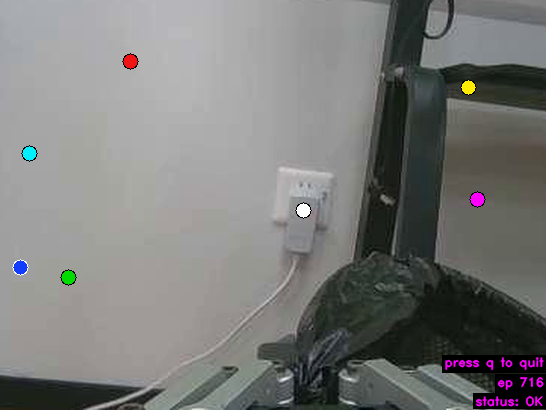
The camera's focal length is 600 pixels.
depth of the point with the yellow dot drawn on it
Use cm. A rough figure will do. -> It's 66cm away.
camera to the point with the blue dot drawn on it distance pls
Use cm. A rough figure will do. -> It's roughly 91cm from the lens.
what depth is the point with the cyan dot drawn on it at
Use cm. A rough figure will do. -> I'd say 89cm.
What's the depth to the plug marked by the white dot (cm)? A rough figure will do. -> 89cm or so.
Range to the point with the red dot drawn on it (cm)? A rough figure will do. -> It's about 88cm away.
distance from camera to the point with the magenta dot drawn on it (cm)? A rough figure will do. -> Its depth is about 93cm.
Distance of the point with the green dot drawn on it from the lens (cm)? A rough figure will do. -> Around 92cm.
